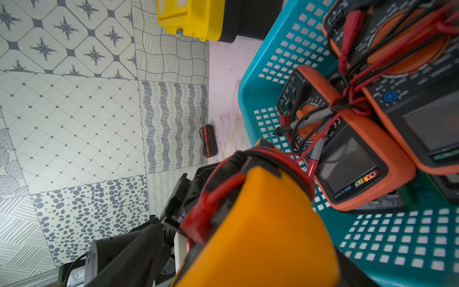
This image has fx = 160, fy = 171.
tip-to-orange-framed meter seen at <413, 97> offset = 14 centimeters to the right, 6 centimeters up, 6 centimeters forward.
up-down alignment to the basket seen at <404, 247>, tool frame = 5 centimeters down.
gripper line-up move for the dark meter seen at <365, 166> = 12 centimeters to the right, 0 centimeters up.
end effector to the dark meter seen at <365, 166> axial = 6 centimeters.
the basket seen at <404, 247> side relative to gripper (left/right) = Right.
